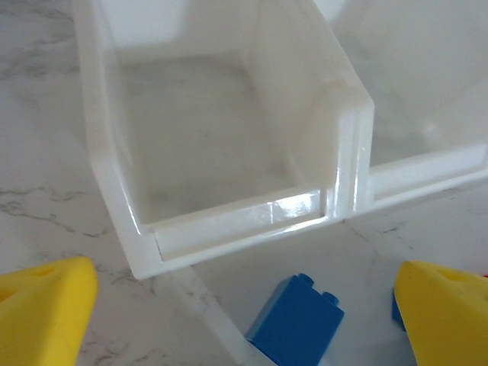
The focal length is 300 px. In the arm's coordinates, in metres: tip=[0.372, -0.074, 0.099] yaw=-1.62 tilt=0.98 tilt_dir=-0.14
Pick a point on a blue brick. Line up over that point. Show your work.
Blue brick: at (296, 322)
Where the gripper would land: (225, 298)
Gap right in the picture ≈ 0.034 m
Gap up in the picture ≈ -0.013 m
Picture right, in the arm's axes = (cos(yaw), sin(yaw)) = (cos(-1.62), sin(-1.62)) = (-0.049, -0.999)
Picture up, in the arm's axes = (-sin(yaw), cos(yaw)) = (0.999, -0.049)
Move = gap right * picture right + gap up * picture up = 0.034 * (-0.049, -0.999) + (-0.013) * (0.999, -0.049) = (-0.015, -0.033) m
New position = tip + move = (0.372, -0.074) + (-0.015, -0.033) = (0.357, -0.107) m
Length of the move = sqrt((-0.015)^2 + (-0.033)^2) = 0.036 m
Lined up to begin with (within 0.02 m)? 0.036 >= 0.02, so no
